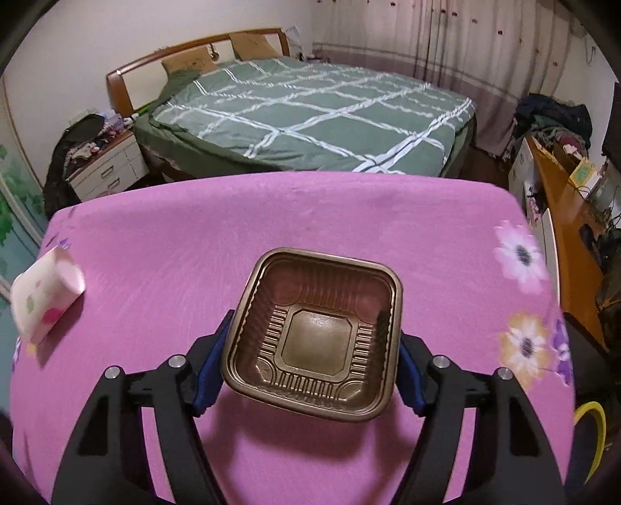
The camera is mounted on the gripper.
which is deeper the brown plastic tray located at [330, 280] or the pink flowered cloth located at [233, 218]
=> The pink flowered cloth
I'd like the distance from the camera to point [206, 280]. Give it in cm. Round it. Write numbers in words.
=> Sixteen centimetres
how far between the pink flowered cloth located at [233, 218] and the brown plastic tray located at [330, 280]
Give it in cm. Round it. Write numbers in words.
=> Eleven centimetres
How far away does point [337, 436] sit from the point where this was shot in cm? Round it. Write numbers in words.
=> Ten centimetres
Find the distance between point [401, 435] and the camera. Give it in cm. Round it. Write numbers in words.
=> Ten centimetres
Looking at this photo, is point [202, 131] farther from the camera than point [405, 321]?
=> Yes
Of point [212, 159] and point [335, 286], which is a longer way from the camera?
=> Point [212, 159]
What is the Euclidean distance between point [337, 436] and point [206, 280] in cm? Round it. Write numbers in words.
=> Thirteen centimetres
